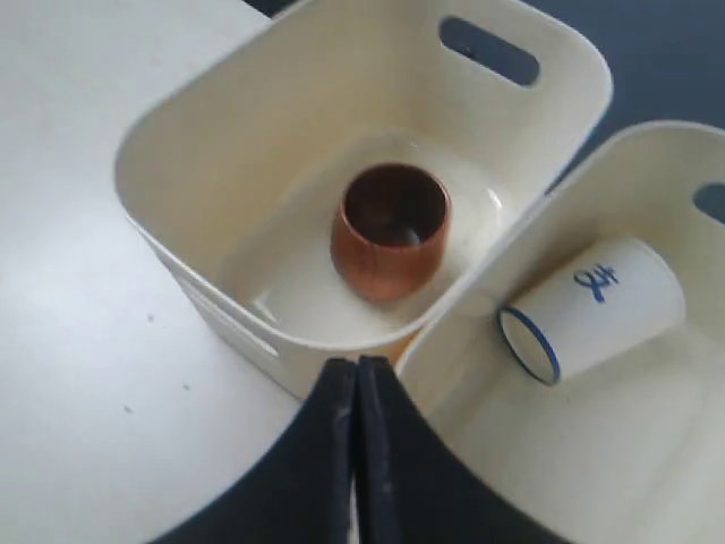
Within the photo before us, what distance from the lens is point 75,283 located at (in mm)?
389

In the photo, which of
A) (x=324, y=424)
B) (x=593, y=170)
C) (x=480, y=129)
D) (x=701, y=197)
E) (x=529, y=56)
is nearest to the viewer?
(x=324, y=424)

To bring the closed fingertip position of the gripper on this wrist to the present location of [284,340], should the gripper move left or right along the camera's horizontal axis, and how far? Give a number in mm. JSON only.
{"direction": "left", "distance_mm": 30}

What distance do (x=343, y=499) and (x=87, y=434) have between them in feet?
1.059

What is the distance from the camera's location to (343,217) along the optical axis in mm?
334

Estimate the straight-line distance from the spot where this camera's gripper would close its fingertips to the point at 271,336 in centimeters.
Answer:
11.6

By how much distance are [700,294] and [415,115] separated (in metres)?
0.235

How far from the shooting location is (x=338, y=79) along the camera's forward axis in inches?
15.52

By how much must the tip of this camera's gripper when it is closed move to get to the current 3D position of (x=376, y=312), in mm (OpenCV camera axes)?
(11, 12, 261)

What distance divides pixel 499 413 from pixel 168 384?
0.208m

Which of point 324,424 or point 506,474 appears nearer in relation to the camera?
point 324,424

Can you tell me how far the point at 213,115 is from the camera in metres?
0.316

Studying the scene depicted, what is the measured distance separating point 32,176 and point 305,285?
237 millimetres

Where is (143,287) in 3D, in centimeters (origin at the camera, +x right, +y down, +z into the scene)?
(-15.1, 2.7, 38.9)

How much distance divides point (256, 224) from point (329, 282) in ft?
0.230

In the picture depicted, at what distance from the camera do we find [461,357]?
34.7 cm

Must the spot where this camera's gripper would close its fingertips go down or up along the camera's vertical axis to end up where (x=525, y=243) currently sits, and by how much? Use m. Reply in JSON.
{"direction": "up", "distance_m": 0.034}

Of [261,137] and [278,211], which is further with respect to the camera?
[278,211]

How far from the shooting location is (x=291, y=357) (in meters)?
0.246

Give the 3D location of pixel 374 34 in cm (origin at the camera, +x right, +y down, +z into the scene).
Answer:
(0.9, -14.7, 38.6)

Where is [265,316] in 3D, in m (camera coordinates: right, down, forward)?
(-0.065, 0.046, 0.378)

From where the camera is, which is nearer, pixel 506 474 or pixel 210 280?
pixel 506 474

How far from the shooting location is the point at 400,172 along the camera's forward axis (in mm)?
348

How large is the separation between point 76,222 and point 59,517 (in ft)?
0.663

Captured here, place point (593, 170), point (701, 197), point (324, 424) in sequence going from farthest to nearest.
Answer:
point (701, 197) > point (593, 170) > point (324, 424)

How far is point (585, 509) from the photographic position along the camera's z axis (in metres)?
0.320

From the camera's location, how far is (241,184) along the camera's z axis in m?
0.372
